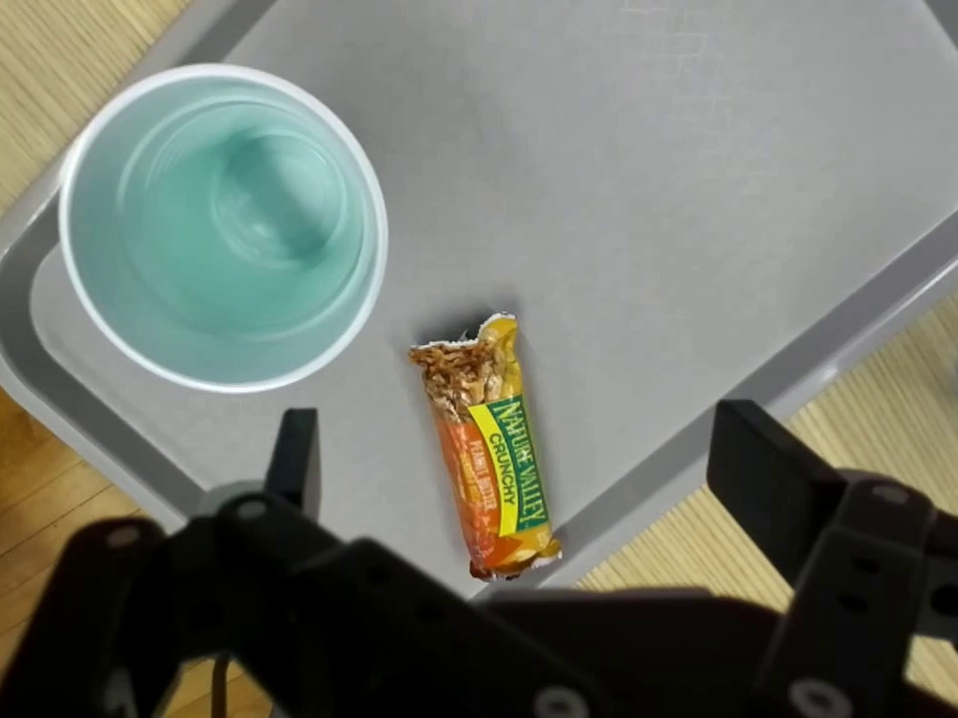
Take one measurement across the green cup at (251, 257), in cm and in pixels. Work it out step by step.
True size ≈ 9.2 cm
Edges: (103, 109), (343, 348)
Apparent size = √((343 - 103)² + (348 - 109)²) = 339 px
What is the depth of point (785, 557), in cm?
13.1
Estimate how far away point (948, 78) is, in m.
0.30
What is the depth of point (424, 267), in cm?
32.8
